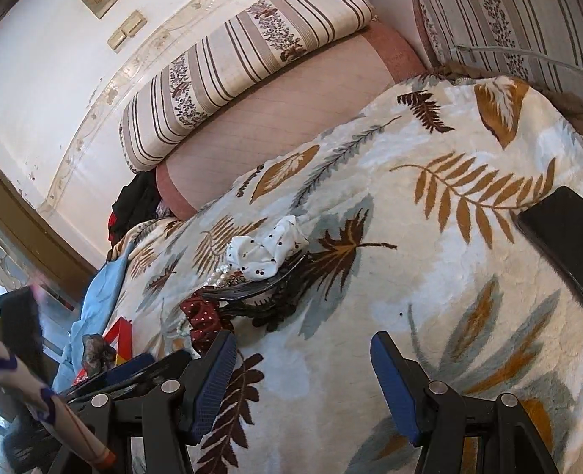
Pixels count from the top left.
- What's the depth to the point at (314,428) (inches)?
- 5.4 in
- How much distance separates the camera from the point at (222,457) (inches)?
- 5.9 in
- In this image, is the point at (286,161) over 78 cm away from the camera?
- No
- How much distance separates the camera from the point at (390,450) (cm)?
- 10.3 cm
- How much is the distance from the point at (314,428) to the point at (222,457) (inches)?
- 3.6 in
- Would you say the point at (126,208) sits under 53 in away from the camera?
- Yes
